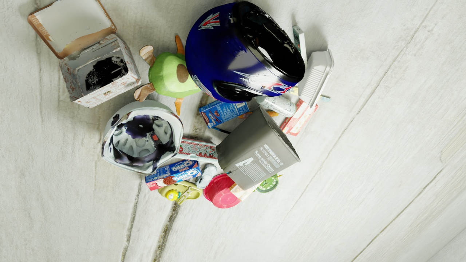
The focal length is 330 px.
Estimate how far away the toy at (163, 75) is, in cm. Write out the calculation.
Edges: (177, 34), (177, 114)
Actual span across the line of sight ≈ 22.6 cm
Span in the image = 114 − 34 = 80 px
Depth = focal length × actual span / span in the image = 330 × 22.6 / 80 = 93.2 cm
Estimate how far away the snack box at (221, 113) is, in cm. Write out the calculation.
Edges: (204, 121), (245, 102)
Actual span across the line of sight ≈ 15.5 cm
Span in the image = √((245 − 204)² + (121 − 102)²) = 45 px
Depth = focal length × actual span / span in the image = 330 × 15.5 / 45 = 113.7 cm
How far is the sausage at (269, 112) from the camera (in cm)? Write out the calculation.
Edges: (238, 116), (278, 114)
Actual span across the line of sight ≈ 14.5 cm
Span in the image = √((278 − 238)² + (116 − 114)²) = 40 px
Depth = focal length × actual span / span in the image = 330 × 14.5 / 40 = 119.6 cm
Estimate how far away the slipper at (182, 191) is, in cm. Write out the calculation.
Edges: (157, 189), (202, 193)
Actual span across the line of sight ≈ 17.9 cm
Span in the image = √((202 − 157)² + (193 − 189)²) = 45 px
Depth = focal length × actual span / span in the image = 330 × 17.9 / 45 = 131.3 cm
